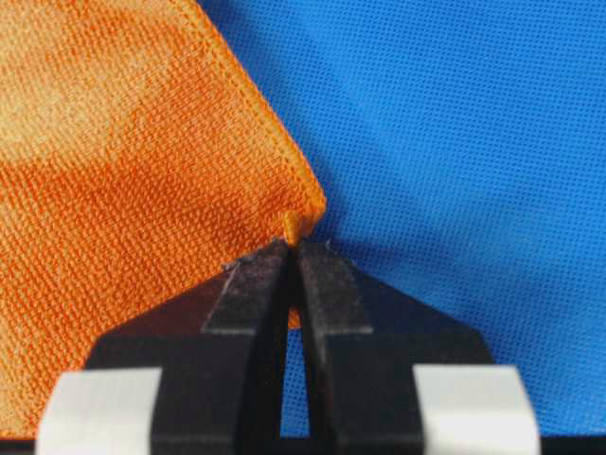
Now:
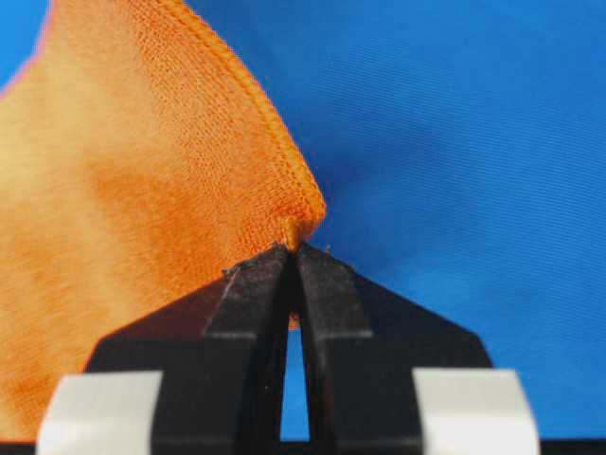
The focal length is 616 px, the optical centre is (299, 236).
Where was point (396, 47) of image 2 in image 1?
out of view
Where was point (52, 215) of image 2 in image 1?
out of view
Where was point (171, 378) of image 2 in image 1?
on the gripper
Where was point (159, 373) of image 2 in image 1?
on the gripper
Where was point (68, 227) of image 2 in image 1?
out of view
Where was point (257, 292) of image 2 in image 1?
on the gripper
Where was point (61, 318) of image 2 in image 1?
out of view
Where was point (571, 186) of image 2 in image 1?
out of view
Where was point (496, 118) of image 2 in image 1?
out of view
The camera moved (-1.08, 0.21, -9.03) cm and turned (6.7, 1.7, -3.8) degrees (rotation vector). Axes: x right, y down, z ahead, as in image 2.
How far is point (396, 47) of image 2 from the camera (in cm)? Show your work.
Same point in image 1: out of view, so can't triangulate
Estimated depth ≈ 28.3 cm
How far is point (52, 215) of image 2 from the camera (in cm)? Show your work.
Same point in image 1: out of view, so can't triangulate
Estimated depth ≈ 27.0 cm
